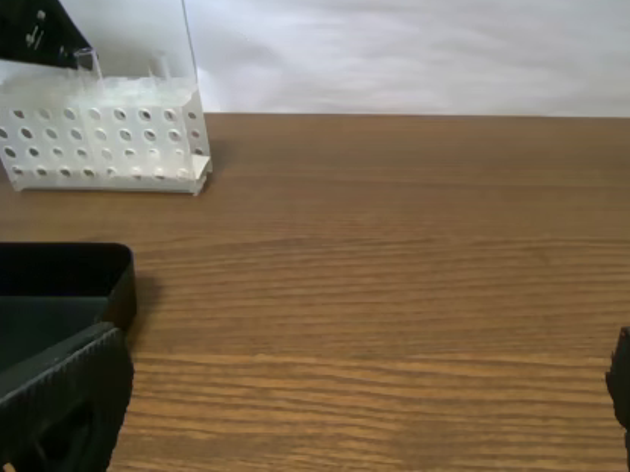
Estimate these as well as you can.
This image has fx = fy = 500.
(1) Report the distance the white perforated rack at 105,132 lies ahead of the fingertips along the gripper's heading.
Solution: 31.6 cm
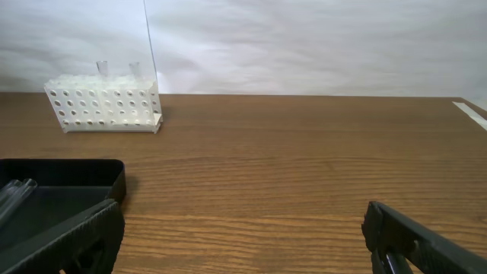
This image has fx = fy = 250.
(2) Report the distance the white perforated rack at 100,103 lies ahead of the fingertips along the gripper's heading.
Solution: 31.6 cm
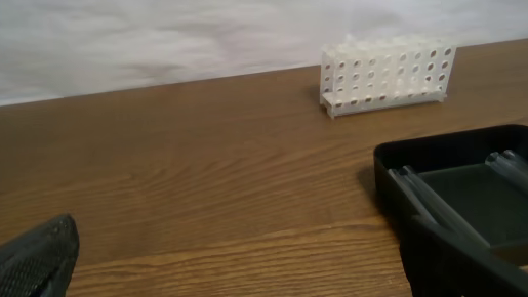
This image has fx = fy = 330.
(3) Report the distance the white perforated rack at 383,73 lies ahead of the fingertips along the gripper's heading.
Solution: 37.7 cm
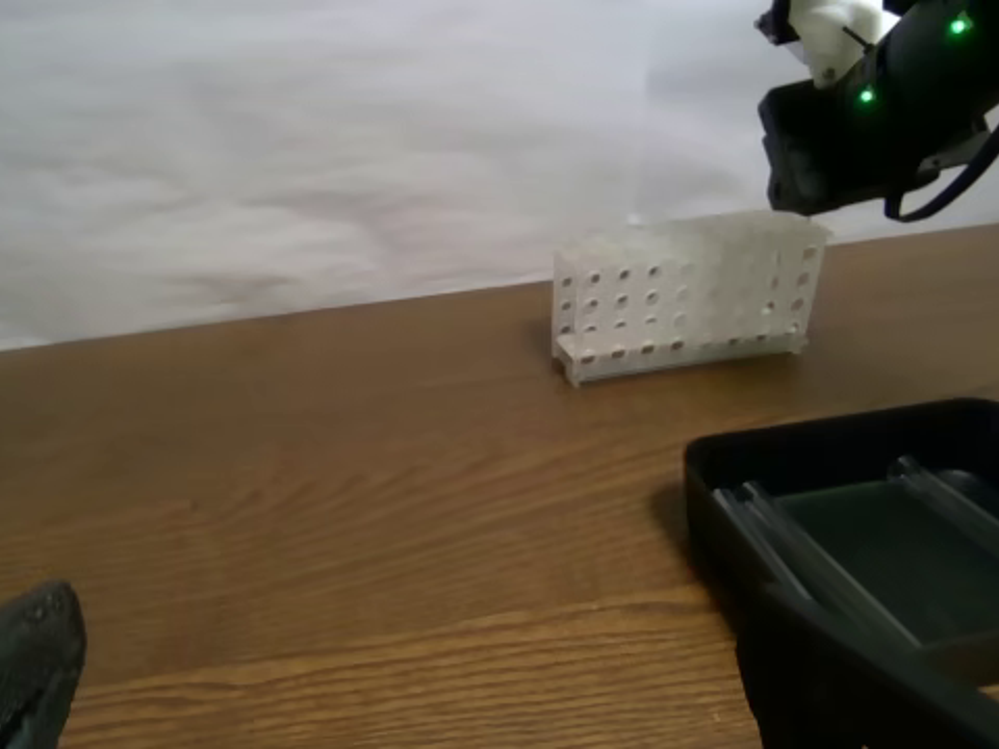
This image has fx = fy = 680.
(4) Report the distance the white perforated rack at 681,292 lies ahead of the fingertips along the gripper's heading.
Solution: 37.4 cm
